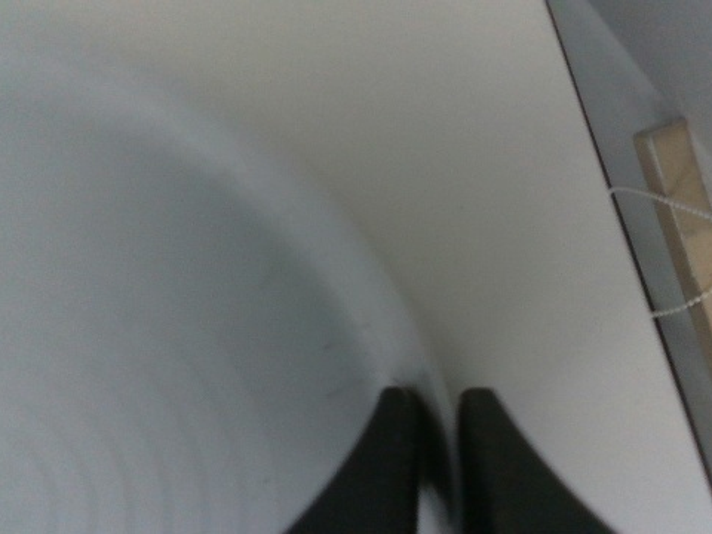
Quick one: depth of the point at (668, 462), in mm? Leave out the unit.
123
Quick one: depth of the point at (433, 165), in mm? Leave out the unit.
115
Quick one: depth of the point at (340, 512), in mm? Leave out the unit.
78
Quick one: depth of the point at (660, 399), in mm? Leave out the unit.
121
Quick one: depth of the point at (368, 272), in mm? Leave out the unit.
122
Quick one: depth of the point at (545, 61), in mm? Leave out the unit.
113
